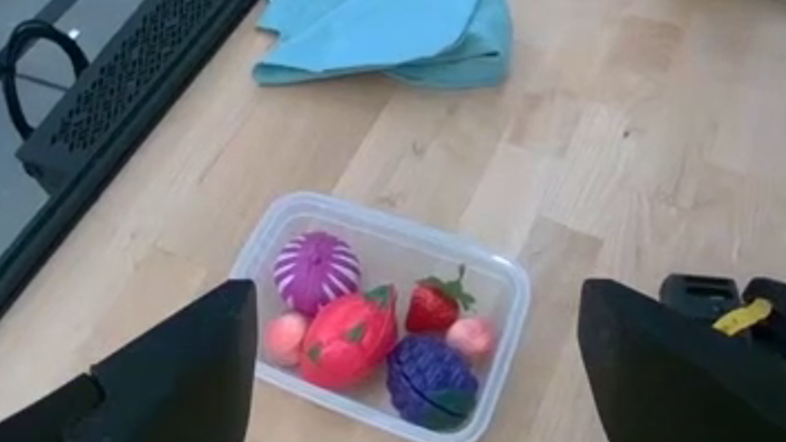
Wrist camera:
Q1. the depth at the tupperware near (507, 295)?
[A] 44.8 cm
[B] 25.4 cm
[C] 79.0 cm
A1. A

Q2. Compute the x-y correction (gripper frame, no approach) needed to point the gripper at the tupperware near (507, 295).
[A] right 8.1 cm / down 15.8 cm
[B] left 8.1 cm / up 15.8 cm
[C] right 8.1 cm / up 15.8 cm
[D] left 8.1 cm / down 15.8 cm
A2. A

